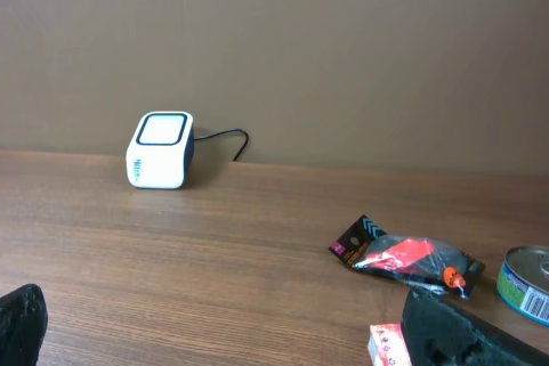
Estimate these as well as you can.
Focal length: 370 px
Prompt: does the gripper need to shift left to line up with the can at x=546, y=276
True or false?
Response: False.

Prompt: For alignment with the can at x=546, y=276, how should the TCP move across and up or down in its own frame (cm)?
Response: Right 28.3 cm / down 15.1 cm.

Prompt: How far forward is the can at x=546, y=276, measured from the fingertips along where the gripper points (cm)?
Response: 18.6 cm.

